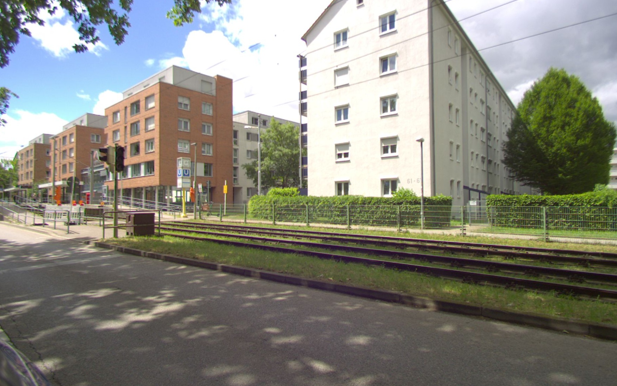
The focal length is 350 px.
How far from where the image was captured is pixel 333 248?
34.6 feet

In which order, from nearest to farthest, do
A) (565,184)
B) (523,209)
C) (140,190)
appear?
(523,209), (565,184), (140,190)

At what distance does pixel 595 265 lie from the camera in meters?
7.74

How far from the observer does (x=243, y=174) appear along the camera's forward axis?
54550 millimetres

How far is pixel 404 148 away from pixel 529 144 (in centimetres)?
1871

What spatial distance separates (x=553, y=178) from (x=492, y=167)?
7092 millimetres

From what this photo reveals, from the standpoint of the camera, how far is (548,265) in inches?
308

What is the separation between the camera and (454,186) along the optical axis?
26160 millimetres

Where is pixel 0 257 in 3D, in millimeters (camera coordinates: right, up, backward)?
(-7809, -1586, -8827)

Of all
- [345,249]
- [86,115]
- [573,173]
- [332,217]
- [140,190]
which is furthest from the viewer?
[86,115]

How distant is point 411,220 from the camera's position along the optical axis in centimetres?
1398

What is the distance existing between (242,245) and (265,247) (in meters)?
0.98

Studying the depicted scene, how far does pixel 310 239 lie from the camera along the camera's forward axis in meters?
13.2

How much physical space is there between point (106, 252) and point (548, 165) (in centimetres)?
3654

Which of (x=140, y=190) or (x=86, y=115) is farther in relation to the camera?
(x=86, y=115)

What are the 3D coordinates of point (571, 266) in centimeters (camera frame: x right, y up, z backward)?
(576, -157, -779)

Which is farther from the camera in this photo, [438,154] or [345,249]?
[438,154]

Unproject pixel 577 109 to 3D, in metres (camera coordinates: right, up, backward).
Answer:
(22.96, 6.93, -30.29)

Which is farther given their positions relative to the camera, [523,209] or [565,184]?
[565,184]

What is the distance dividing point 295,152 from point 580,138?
29861 mm

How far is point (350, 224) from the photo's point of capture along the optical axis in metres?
15.9

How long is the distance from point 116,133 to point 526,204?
54.6m

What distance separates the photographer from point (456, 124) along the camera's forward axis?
27.3 m
